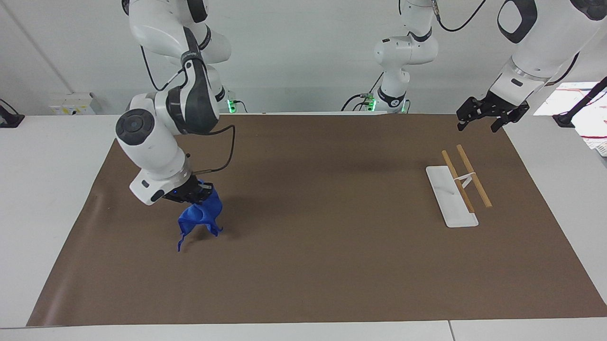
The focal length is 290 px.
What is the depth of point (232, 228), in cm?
94.0
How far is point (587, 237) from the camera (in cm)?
95.2
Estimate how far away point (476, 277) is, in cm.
86.0
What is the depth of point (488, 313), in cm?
80.5
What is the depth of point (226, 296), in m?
0.82
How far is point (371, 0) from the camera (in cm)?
147.9
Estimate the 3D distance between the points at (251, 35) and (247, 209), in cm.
107.5
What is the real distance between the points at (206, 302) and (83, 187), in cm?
62.2
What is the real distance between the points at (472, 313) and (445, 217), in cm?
28.9
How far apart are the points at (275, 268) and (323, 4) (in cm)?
130.3
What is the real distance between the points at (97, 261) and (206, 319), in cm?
38.2
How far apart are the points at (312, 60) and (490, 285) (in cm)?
142.5
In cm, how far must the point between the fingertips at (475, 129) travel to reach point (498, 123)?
5.0
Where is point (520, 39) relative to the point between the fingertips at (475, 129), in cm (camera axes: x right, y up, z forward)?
-3.6, 14.4, -20.7
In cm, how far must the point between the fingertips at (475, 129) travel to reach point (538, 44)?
26.9
